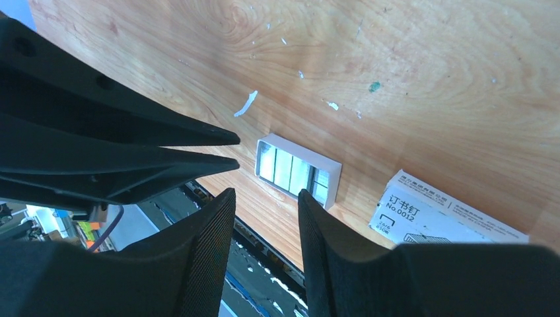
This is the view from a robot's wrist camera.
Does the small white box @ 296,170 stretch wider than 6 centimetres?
No
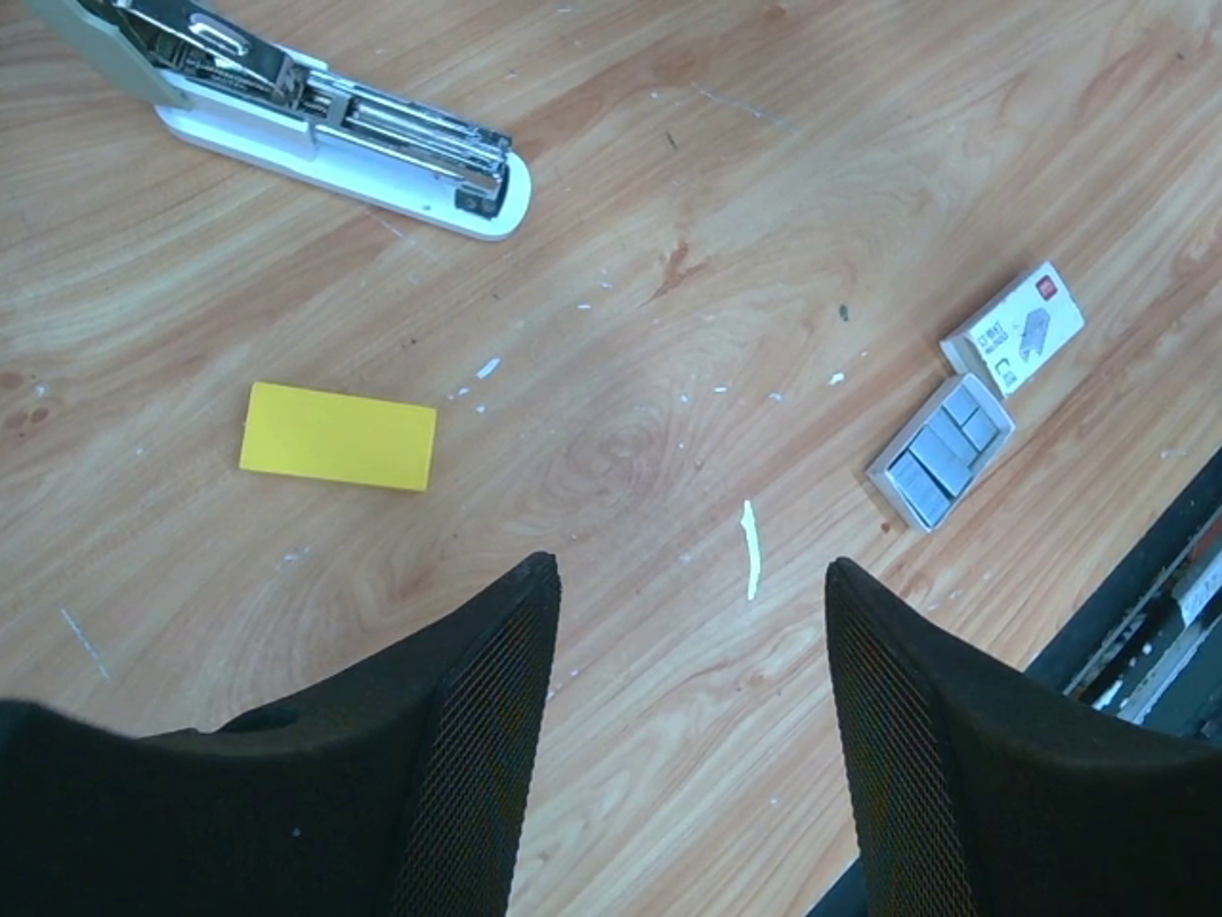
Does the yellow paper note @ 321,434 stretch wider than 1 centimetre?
Yes
